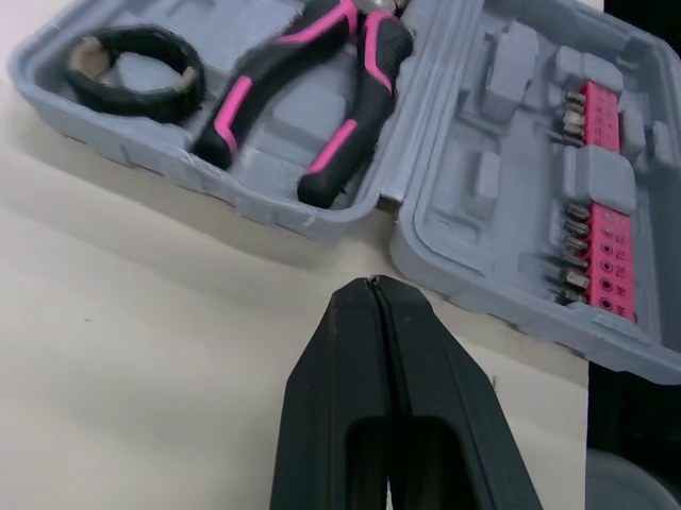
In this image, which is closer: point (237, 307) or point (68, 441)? point (68, 441)
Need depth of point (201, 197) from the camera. 14.3 centimetres
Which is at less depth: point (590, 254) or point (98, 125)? point (98, 125)
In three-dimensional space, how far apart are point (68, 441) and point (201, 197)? 7.9 centimetres
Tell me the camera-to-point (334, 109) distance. 16.7 centimetres
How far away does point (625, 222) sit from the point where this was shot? 15.5 centimetres
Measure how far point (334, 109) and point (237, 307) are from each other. 8.8 centimetres
